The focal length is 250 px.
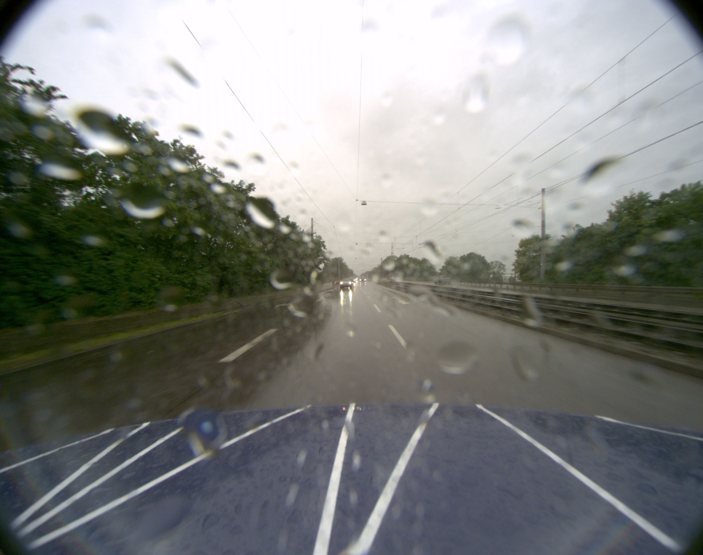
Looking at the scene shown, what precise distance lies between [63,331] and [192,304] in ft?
21.1

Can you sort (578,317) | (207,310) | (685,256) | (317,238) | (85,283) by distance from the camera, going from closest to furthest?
1. (578,317)
2. (85,283)
3. (207,310)
4. (685,256)
5. (317,238)

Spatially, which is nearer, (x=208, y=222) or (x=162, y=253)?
(x=162, y=253)

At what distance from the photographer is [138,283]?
37.1 feet

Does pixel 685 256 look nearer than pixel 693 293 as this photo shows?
No

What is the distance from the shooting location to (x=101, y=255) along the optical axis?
32.7 feet

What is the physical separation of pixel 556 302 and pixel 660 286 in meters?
10.4

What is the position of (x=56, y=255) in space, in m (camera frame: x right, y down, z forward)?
(-10.61, -0.89, 8.84)

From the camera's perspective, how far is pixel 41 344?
6574 millimetres

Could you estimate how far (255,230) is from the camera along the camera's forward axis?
22.8 metres

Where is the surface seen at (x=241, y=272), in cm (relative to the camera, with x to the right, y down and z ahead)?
(-944, -65, 2089)

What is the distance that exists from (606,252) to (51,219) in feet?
123

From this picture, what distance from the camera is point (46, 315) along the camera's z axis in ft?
27.2

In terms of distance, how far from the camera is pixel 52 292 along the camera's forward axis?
8.42 metres

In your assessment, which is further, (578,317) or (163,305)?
(163,305)

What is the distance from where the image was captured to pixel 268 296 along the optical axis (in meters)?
21.5

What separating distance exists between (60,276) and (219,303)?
762 centimetres

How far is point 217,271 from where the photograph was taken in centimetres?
1677

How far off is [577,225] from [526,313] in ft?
84.0

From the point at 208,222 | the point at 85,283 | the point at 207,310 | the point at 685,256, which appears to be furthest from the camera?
the point at 685,256

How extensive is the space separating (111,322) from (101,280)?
5.61 feet

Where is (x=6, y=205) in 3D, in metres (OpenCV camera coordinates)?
(-11.24, -2.41, 8.00)

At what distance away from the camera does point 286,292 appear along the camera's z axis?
85.9 feet
